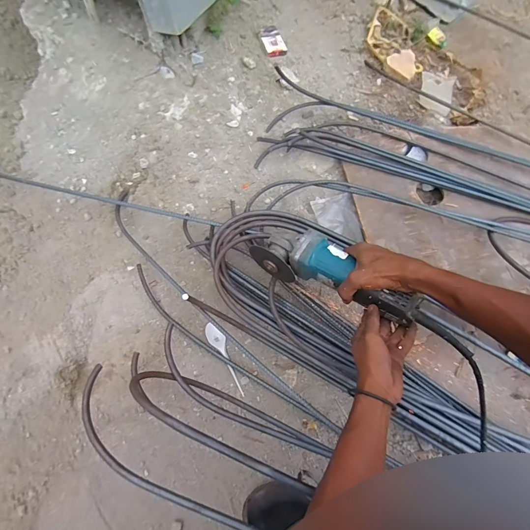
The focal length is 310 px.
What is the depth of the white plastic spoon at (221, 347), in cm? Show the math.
Opposite edges: (204, 331), (244, 394)
Physical size across the view ≈ 14.7 cm
Size in pixels = √((244 - 204)² + (394 - 331)²) = 75 px
Depth = focal length · physical size / size in pixels = 310 · 14.7 / 75 = 60.8 cm
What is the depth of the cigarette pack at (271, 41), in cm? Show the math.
Opposite edges: (266, 27), (279, 56)
Physical size across the view ≈ 8.9 cm
Size in pixels = √((279 - 266)² + (56 - 27)²) = 32 px
Depth = focal length · physical size / size in pixels = 310 · 8.9 / 32 = 86.2 cm
